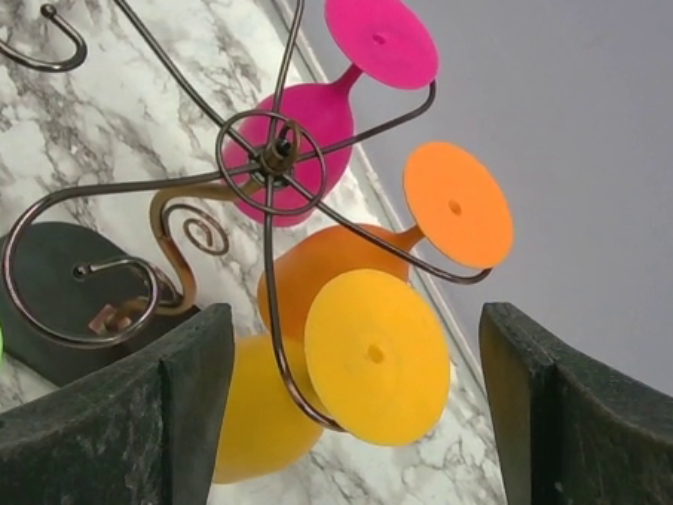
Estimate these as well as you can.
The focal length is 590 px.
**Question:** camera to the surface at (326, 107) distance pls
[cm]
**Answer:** 36.8

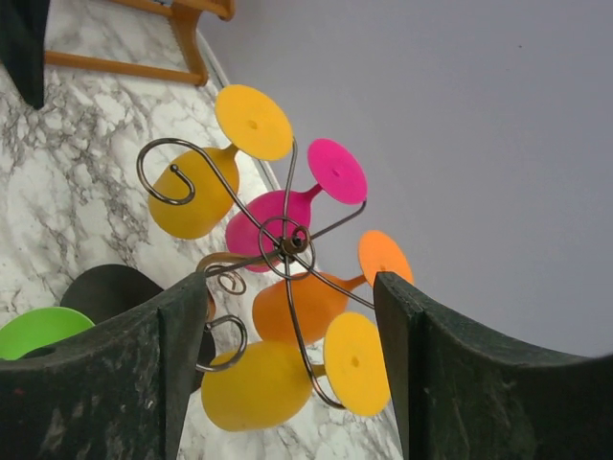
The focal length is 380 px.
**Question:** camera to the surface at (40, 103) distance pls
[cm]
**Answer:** 24.8

